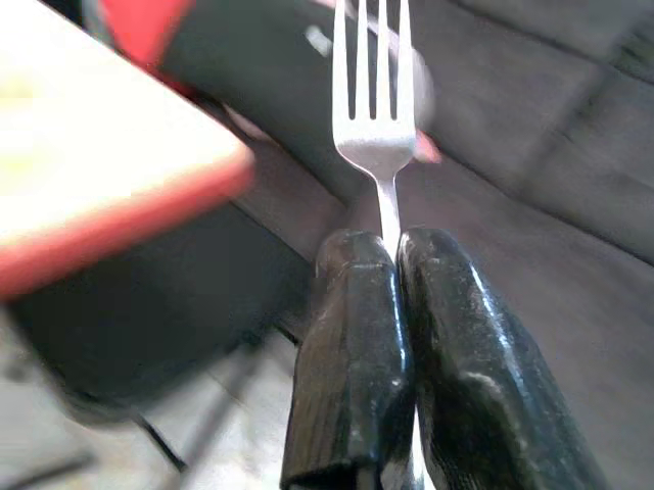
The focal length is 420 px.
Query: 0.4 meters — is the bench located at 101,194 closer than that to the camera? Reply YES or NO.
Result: YES
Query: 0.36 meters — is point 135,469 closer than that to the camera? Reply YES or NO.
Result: NO
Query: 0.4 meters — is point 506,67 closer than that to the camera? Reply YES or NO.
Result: NO
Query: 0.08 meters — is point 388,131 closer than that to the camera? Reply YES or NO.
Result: NO
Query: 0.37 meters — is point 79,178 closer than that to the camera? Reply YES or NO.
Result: YES
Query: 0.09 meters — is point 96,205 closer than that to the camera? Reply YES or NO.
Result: NO
